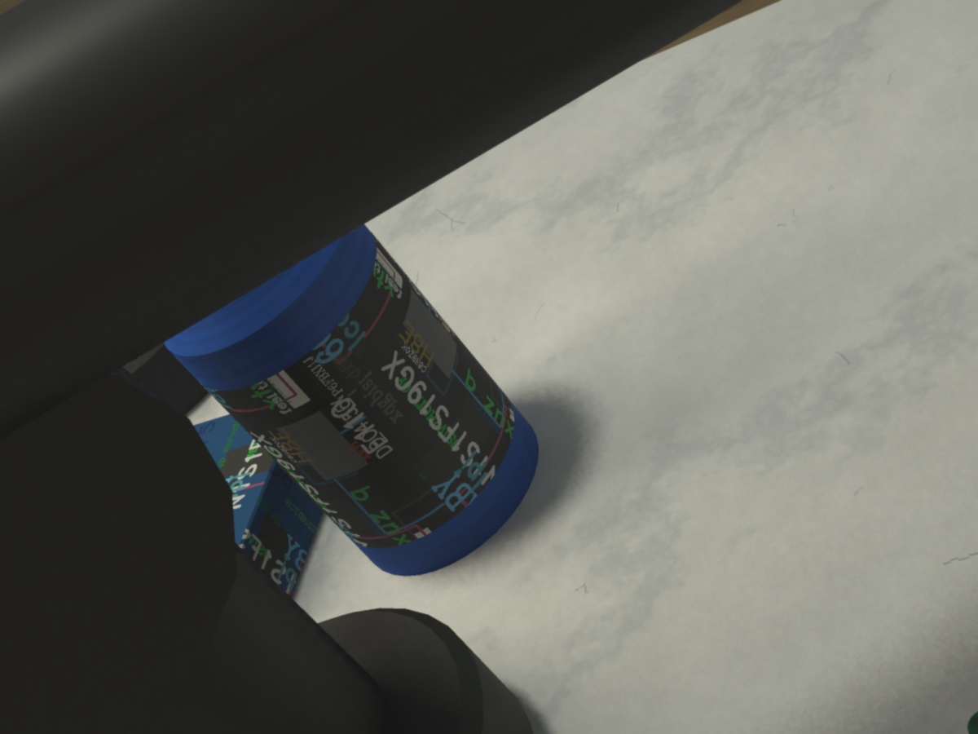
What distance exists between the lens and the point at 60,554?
376 mm

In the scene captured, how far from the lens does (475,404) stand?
1.810 ft

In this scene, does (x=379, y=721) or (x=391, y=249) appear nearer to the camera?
(x=379, y=721)

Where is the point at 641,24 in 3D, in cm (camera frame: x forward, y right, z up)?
(32.7, 2.8, 6.2)

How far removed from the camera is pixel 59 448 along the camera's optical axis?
0.370 meters

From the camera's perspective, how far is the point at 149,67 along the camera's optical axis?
12.28 inches

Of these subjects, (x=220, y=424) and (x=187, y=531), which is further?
(x=220, y=424)

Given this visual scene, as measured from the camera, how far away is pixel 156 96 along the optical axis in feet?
1.021

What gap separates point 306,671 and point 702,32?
1957 mm

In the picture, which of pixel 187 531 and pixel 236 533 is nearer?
pixel 187 531

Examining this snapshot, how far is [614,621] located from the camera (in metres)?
0.503

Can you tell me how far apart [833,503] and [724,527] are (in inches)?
1.32

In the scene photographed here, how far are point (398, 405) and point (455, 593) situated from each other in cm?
6.4

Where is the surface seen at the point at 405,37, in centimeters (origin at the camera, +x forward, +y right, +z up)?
(31.3, -1.5, 5.8)

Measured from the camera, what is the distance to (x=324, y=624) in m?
0.518

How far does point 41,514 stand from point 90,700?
45mm

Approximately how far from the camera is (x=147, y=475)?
38.1 centimetres
